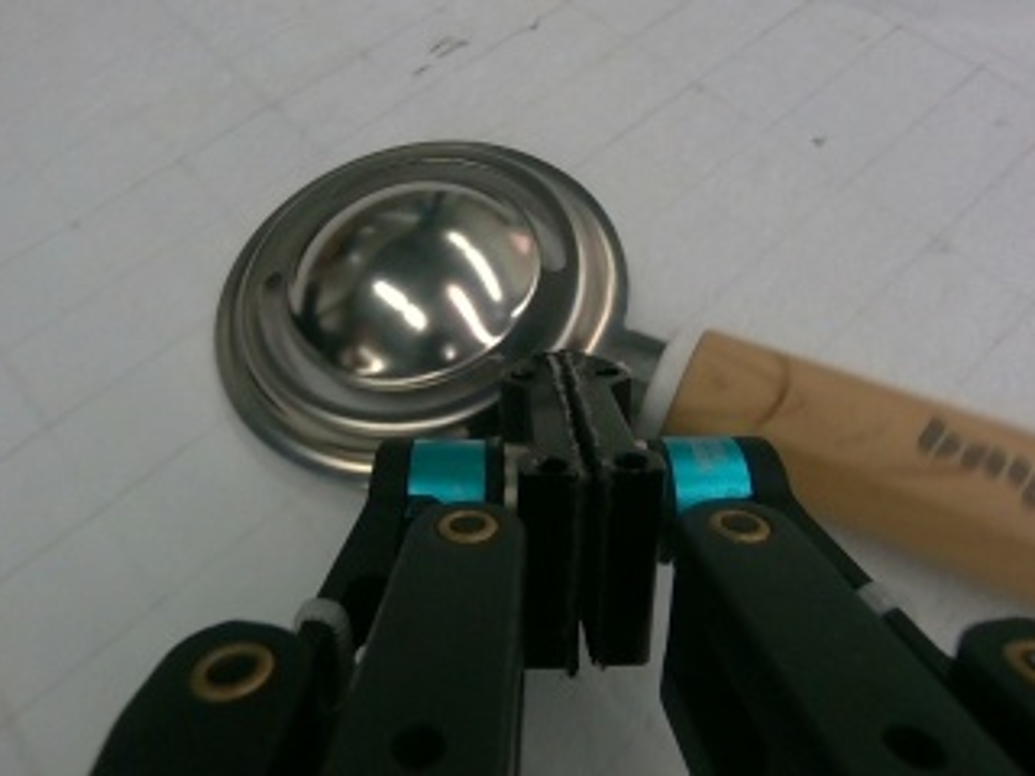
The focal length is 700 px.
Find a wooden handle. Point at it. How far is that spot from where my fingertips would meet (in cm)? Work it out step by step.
Where the fingertips would meet: pixel (539, 440), depth ≈ 11.2 cm
Wooden handle: pixel (1030, 512), depth ≈ 9.3 cm
Forward = object depth - fingertip depth = 9.3 - 11.2 = -1.9 cm
Right of the fingertips ≈ 6.4 cm
Down from the fingertips ≈ 0.8 cm
Distance = √(forward² + right² + down²) = √((-1.9)² + 6.4² + 0.8²) = 6.7 cm
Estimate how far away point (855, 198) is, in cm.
13.4
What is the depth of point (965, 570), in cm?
10.1
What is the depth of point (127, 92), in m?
0.157
